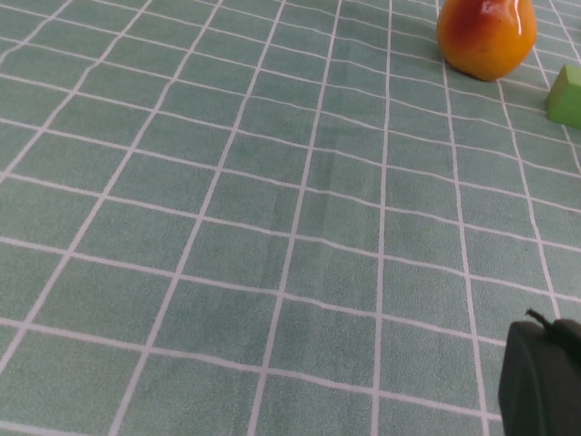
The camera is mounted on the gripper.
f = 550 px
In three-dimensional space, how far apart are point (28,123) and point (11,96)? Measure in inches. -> 1.1 inches
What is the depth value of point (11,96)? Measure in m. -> 0.322 meters
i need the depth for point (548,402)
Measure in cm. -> 8.4 centimeters
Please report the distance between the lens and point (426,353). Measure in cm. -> 24.4 centimeters
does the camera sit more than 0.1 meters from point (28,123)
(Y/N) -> Y
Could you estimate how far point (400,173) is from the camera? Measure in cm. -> 34.1 centimeters
